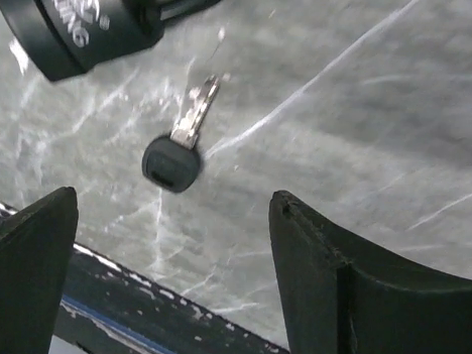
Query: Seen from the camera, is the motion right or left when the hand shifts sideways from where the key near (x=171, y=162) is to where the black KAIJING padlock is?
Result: left
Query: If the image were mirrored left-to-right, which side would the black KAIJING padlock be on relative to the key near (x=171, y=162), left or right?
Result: right
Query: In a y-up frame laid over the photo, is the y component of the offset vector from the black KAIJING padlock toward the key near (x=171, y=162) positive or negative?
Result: negative
